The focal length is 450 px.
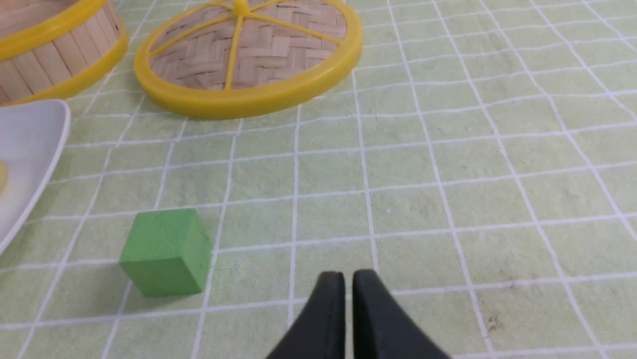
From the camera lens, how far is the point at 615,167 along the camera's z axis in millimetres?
292

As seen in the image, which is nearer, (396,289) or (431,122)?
(396,289)

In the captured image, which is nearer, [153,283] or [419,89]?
[153,283]

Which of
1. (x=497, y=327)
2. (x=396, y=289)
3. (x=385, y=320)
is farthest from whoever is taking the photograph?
(x=396, y=289)

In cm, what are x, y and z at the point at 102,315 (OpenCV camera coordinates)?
(-12.7, 7.2, 25.6)

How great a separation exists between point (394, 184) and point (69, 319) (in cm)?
21.1

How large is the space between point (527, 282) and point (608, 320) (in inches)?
1.55

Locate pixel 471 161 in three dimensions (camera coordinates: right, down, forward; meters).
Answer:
(0.099, -0.018, 0.310)

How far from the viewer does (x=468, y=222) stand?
27.3 cm

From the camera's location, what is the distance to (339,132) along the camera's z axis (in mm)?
348

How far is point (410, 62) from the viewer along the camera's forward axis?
0.41 meters

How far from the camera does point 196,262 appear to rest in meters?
0.25

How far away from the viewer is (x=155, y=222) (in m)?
0.25

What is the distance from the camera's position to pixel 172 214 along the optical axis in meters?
0.26

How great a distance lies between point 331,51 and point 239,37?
3.38 inches

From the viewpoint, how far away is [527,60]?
39.0cm

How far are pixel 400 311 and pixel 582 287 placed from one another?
0.19m

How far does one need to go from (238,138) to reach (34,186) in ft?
0.49

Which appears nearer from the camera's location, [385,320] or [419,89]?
[385,320]

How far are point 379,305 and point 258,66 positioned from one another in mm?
331

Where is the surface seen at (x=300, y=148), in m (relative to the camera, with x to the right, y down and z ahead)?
(-0.021, -0.029, 0.339)

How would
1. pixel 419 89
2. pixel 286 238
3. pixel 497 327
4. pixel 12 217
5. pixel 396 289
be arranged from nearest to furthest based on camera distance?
pixel 497 327 < pixel 396 289 < pixel 286 238 < pixel 12 217 < pixel 419 89

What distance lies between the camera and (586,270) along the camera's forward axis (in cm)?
24.1
